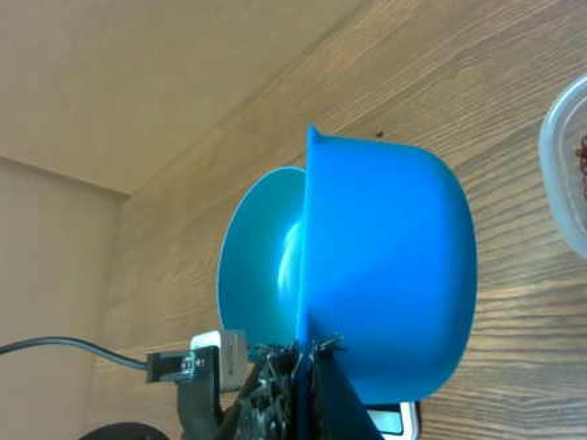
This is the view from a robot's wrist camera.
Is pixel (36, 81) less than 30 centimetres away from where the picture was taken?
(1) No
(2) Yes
1

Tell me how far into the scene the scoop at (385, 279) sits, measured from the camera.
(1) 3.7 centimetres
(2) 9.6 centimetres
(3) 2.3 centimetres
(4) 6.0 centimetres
2

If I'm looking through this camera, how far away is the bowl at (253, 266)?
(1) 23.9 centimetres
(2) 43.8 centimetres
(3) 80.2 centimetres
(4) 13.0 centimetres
2

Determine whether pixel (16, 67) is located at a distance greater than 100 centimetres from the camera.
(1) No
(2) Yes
1

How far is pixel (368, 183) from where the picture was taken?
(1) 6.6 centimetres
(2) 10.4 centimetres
2

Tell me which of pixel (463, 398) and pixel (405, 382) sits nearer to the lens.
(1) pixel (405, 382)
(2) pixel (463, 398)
1

